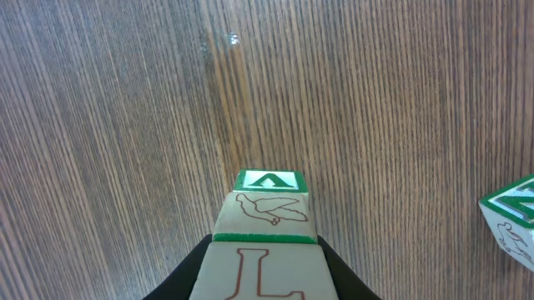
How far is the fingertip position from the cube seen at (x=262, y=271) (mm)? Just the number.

27

